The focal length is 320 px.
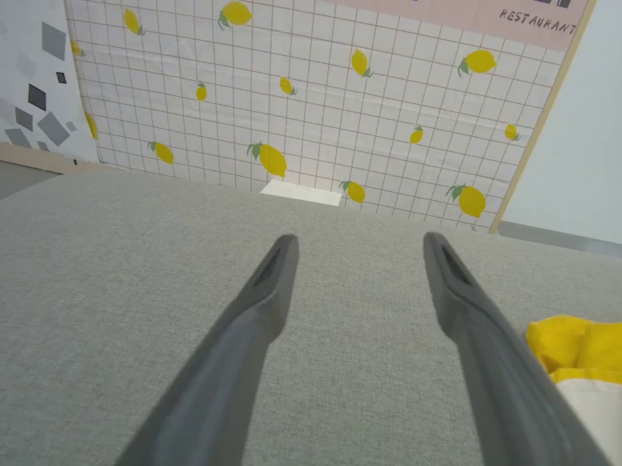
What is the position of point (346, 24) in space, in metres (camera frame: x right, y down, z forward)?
(0.081, -0.478, 0.693)

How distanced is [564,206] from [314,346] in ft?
3.75

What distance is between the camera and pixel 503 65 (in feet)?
2.16

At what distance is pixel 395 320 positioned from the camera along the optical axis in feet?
0.80

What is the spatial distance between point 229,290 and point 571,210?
1.19 m

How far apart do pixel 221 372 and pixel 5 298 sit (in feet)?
0.88

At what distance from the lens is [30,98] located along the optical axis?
96.8 cm

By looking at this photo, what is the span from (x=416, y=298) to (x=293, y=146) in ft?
2.27

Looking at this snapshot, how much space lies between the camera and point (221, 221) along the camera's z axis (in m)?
0.35

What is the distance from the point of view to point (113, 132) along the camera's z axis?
97.5cm

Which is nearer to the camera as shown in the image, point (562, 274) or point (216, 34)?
point (562, 274)

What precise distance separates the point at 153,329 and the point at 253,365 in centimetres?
17.9

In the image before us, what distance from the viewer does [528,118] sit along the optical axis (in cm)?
70.2

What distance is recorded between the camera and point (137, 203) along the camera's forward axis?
0.37m

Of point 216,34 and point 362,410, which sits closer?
point 362,410

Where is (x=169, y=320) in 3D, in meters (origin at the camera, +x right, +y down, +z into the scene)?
(-0.097, 0.061, 0.232)

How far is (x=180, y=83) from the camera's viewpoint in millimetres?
852

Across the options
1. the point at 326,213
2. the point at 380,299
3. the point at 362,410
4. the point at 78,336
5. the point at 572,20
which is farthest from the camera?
the point at 572,20

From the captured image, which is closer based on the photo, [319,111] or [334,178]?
[319,111]

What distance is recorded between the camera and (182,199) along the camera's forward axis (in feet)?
1.27

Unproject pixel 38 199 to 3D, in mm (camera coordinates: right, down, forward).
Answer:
(-297, -37, 368)

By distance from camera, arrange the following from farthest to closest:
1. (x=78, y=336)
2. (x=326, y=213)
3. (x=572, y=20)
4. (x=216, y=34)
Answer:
(x=216, y=34), (x=572, y=20), (x=326, y=213), (x=78, y=336)

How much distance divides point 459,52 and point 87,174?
2.476 feet
